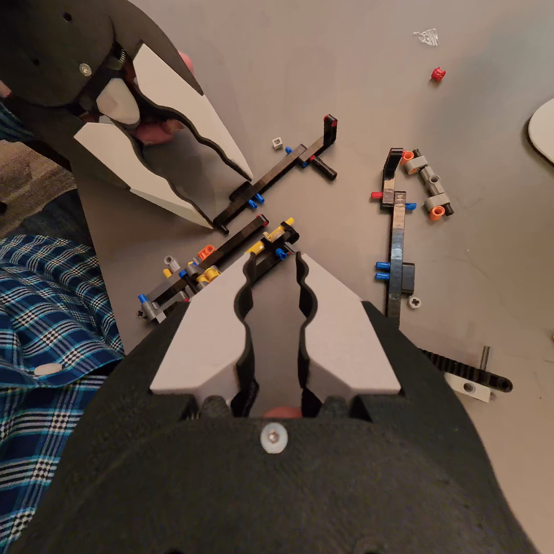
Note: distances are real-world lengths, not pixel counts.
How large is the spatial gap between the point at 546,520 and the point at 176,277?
267mm

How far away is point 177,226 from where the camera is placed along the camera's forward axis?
8.36 inches

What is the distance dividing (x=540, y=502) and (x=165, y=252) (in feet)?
0.963

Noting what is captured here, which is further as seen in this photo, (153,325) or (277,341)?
(153,325)

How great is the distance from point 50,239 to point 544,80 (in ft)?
1.514

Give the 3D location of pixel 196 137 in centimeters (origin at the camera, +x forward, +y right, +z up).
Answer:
(17.2, -6.0, 10.3)

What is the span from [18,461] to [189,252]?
157 millimetres

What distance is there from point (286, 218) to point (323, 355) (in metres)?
0.144

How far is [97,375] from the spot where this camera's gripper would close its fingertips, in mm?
143

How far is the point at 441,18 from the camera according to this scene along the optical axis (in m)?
0.212

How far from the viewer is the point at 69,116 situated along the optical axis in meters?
0.144

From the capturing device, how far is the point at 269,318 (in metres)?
0.178

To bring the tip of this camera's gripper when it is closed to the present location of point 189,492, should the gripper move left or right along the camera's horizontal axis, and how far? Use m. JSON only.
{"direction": "left", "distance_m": 0.016}

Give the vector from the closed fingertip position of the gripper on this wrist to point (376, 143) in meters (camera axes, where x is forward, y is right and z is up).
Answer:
(0.043, 0.083, 0.098)

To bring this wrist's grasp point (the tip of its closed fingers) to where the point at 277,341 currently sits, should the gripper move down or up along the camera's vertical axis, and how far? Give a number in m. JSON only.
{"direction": "down", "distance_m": 0.063}

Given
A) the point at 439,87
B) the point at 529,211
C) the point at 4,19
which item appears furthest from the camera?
the point at 439,87

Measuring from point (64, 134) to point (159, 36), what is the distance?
85 mm

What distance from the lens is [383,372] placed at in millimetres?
67

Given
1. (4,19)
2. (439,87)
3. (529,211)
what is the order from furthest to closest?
1. (439,87)
2. (529,211)
3. (4,19)

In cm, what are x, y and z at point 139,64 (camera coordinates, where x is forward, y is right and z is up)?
(14.6, -8.6, 13.3)

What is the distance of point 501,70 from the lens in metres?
0.190

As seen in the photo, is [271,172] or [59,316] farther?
[271,172]

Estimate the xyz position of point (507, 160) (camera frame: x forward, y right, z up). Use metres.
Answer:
(0.172, 0.171, 0.087)

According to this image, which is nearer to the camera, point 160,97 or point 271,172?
point 160,97

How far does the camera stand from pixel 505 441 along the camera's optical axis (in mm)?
135

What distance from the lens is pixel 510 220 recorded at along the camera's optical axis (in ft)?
0.533

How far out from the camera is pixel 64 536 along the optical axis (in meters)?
0.037
